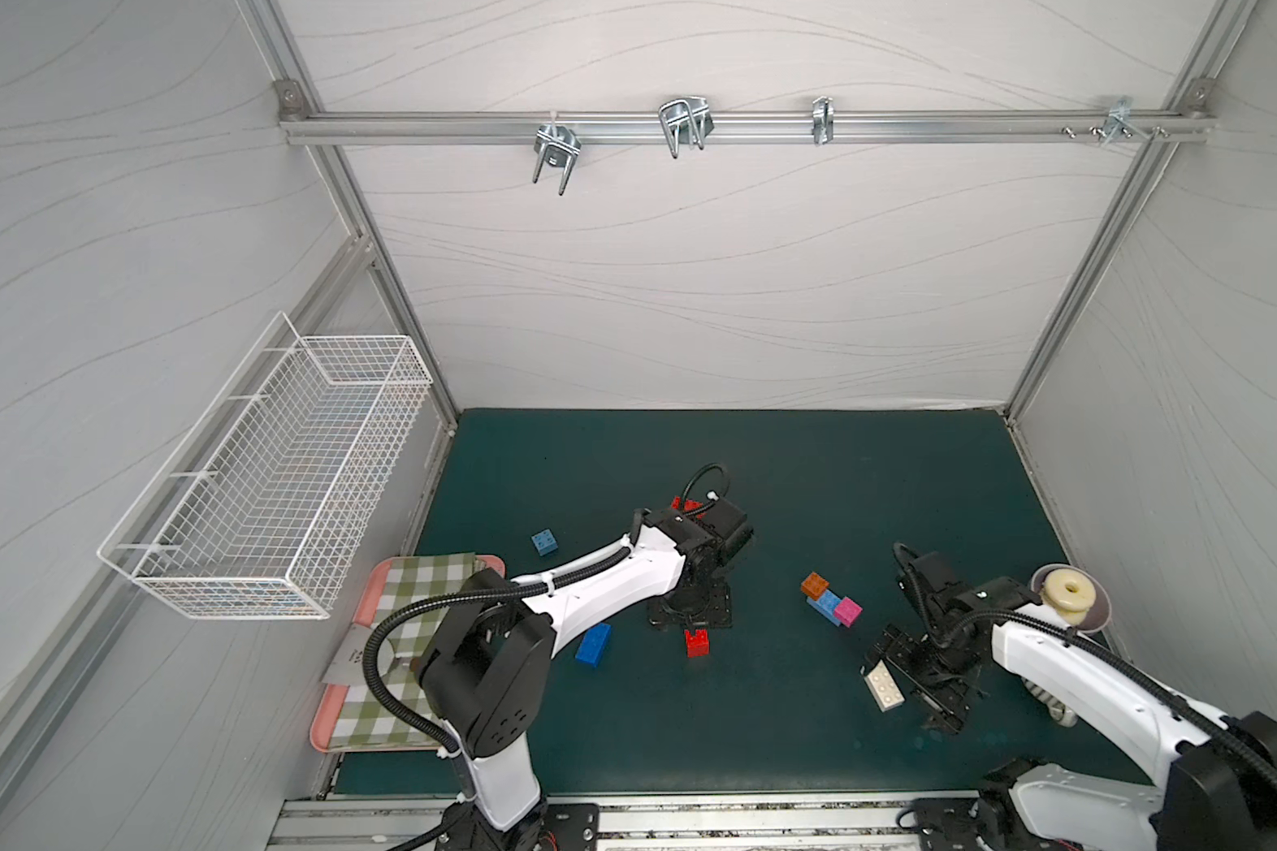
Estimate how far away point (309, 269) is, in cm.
83.9
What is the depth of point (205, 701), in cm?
65.1
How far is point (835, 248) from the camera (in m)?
0.992
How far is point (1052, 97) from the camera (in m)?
0.830
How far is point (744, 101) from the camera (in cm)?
81.9
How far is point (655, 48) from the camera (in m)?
0.779
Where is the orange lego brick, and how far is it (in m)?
(813, 585), 0.943 m
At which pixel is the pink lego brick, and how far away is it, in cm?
(846, 611), 92.0 cm
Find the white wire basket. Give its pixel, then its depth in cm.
(247, 516), 67.8 cm
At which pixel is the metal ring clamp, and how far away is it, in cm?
(823, 124), 79.8 cm
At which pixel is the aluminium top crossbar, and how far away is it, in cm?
(292, 126), 77.9 cm
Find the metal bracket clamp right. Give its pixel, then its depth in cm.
(1118, 119), 78.5 cm
